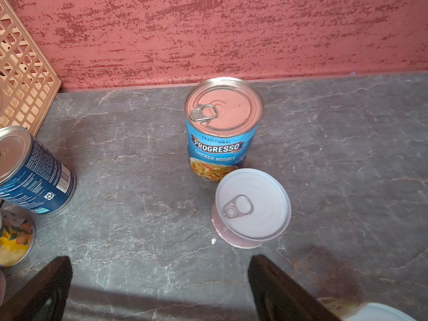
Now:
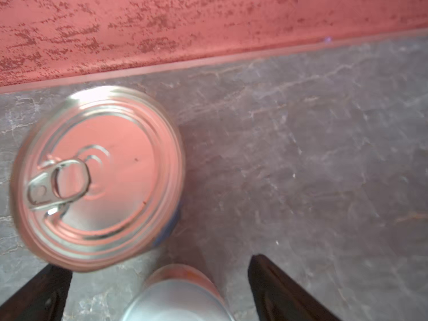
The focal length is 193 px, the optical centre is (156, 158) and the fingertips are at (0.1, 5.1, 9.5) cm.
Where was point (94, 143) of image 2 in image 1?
[218, 99]
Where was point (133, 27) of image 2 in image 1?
[216, 56]
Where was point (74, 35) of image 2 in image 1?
[177, 58]
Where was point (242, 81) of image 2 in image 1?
[286, 93]
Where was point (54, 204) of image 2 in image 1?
[203, 118]
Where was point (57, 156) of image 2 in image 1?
[202, 103]
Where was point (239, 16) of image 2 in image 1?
[286, 53]
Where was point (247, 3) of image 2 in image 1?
[293, 45]
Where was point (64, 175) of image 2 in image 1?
[205, 110]
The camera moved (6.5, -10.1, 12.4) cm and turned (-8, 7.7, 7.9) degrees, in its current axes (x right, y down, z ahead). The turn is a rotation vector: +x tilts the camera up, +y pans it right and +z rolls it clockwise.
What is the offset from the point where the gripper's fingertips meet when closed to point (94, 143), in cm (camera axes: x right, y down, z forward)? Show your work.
Same point in image 1: (218, 99)
Lens distortion: small
Without the rotation = (218, 99) rotated by (8, -7.7, -7.9) degrees = (182, 64)
Parallax in x = 182 - 94 = 88 px
Pixels from centre = 182 - 156 = 26 px
Depth = (focal length * move right - pixels from centre * move ahead) / parallax = (193 * 6.5 - 26 * 12.4) / 88 = (1254.5 - 322.4) / 88 = 932.1 / 88 = 10.6 cm
Right of the camera = (x - centre x) * depth / focal length = (94 - 156) * 10.6 / 193 = -3.4 cm
Down from the camera = (y - centre y) * depth / focal length = (143 - 158) * 10.6 / 193 = -0.8 cm
Offset = (right, down, depth) - fingertips = (-3.4, -0.8, 10.6) - (0.1, 5.1, 9.5) = (-3.5, -5.9, 1.1) cm
Between the fingers? no
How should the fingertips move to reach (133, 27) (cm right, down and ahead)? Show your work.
Same point in image 1: (216, 56)
Lens distortion: small
Without the rotation = (216, 56) rotated by (8, -7.7, -7.9) degrees = (176, 16)
Parallax in x = 176 - 133 = 43 px
Pixels from centre = 176 - 156 = 20 px
Depth = (focal length * move right - pixels from centre * move ahead) / parallax = (193 * 6.5 - 20 * 12.4) / 43 = (1254.5 - 248) / 43 = 1006.5 / 43 = 23.4 cm
Right of the camera ≈ -2.7 cm
Down from the camera ≈ -14.8 cm
Offset = (right, down, depth) - fingertips = (-2.7, -14.8, 23.4) - (0.1, 5.1, 9.5) = (-2.8, -19.9, 13.9) cm
Between the fingers? no
